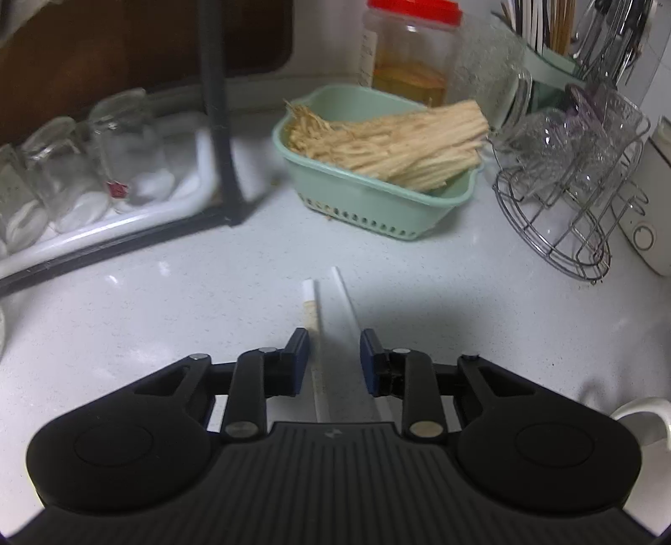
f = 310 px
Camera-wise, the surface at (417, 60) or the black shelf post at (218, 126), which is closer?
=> The black shelf post at (218, 126)
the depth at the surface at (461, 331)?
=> 0.196 metres
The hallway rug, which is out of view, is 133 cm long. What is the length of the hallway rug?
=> The hallway rug is 133 cm long.
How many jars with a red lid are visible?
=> One
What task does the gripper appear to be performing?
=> Reaching for thin sticks on the counter
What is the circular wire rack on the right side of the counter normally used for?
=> It is normally used for holding drinking glasses or cups.
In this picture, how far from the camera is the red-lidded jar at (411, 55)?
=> 0.234 metres
